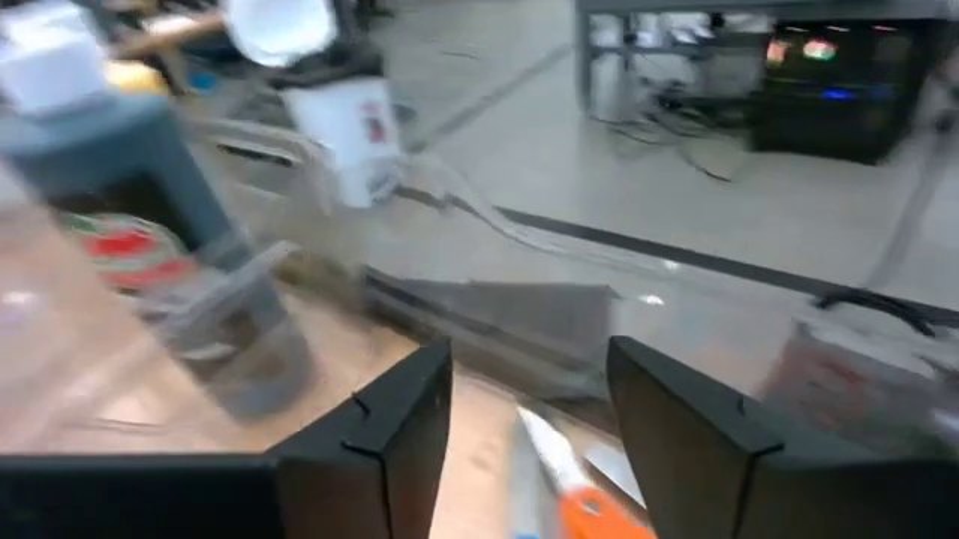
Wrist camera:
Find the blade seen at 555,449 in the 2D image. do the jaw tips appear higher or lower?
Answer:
higher
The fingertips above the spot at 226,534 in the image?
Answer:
yes
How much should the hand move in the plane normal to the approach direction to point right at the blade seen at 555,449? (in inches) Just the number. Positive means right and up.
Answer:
0.7, -2.9
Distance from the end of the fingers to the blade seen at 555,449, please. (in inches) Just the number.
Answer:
3.6
